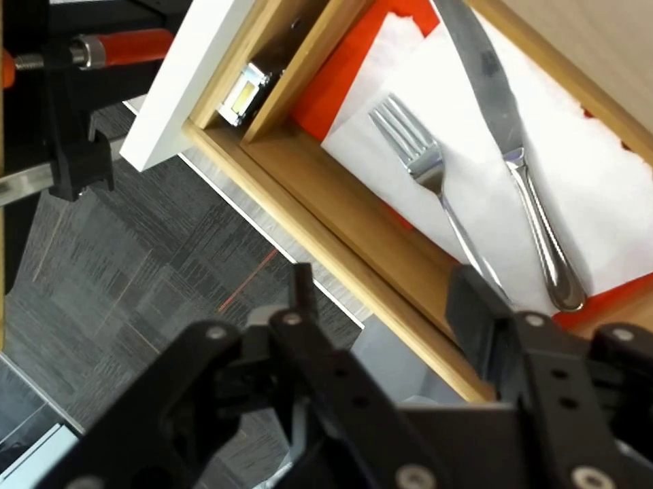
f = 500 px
Input: The surface at (x=118, y=293) or the surface at (x=294, y=348): which one is farther away from the camera?
Output: The surface at (x=118, y=293)
Input: Tell me how far into the scene the surface at (x=58, y=245) sits, measured from the camera. (Unit: meters)
Output: 1.783 m
Input: Report the point-to-point distance between the surface at (x=496, y=309) and the surface at (x=521, y=99). (Unit: meters)
Output: 0.205 m
